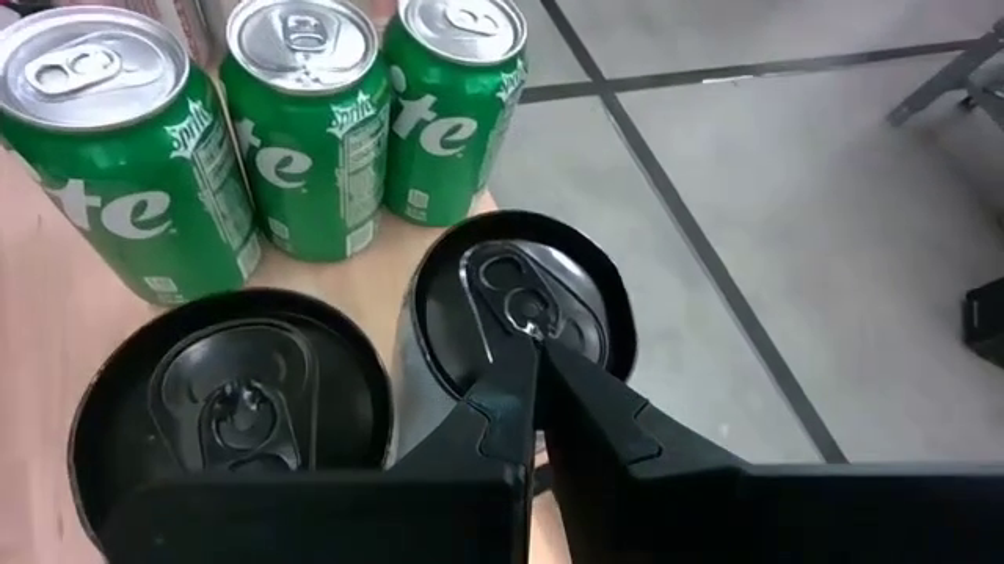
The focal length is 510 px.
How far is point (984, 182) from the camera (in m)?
2.132
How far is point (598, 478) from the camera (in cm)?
6.7
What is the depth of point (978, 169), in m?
2.163
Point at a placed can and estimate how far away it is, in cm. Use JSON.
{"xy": [239, 343], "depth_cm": 10.6}
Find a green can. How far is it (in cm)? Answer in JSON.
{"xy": [305, 69], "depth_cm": 17.5}
